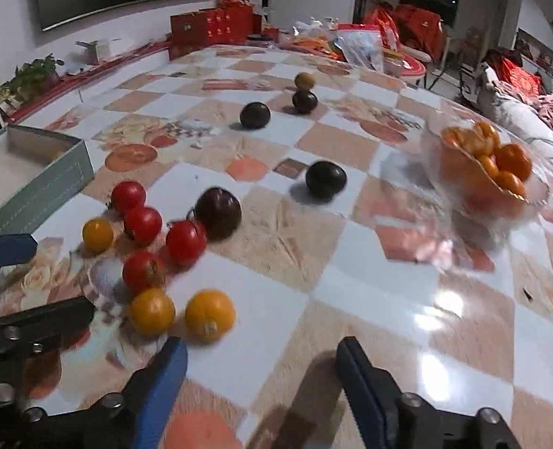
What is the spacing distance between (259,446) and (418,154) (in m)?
0.271

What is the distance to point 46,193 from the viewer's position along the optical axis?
160 mm

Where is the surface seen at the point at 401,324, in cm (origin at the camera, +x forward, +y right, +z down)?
(13.0, 6.3, 4.7)

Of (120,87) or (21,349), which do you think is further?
(120,87)

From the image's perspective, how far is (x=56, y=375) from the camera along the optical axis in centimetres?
9.6

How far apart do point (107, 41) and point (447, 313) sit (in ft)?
7.520

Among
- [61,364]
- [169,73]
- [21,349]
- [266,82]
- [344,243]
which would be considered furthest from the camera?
[169,73]

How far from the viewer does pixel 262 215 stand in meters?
0.176

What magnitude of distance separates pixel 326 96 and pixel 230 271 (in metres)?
0.276

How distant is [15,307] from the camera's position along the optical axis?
116 mm

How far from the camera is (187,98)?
31.5 centimetres

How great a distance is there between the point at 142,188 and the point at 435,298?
186mm

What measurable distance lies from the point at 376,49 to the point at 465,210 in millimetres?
786

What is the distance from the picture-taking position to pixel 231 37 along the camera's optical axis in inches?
81.28

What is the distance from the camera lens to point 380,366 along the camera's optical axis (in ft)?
0.373

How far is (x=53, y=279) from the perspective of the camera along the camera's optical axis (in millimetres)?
133

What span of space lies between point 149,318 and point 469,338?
0.162m

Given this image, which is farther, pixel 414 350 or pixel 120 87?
pixel 120 87

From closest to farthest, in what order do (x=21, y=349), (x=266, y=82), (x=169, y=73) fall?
(x=21, y=349) → (x=266, y=82) → (x=169, y=73)

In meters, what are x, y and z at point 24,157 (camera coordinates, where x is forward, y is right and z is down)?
(0.227, -0.273, -0.089)

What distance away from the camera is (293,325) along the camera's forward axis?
12.7 centimetres

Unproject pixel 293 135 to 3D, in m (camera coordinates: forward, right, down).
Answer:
(0.253, 0.015, -0.080)

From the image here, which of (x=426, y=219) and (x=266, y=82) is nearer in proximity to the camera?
(x=426, y=219)
